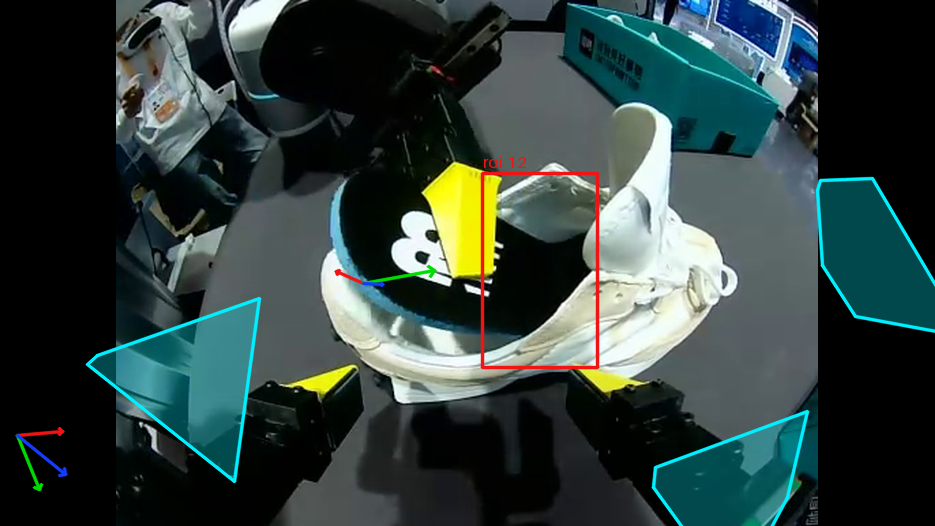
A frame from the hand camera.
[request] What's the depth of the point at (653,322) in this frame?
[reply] 5.8 inches
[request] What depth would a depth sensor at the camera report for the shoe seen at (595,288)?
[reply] 4.1 inches
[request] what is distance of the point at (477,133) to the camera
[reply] 13.4 inches
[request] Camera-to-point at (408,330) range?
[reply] 5.0 inches
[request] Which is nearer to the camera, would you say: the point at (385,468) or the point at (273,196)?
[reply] the point at (385,468)
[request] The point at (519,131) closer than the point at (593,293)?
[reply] no
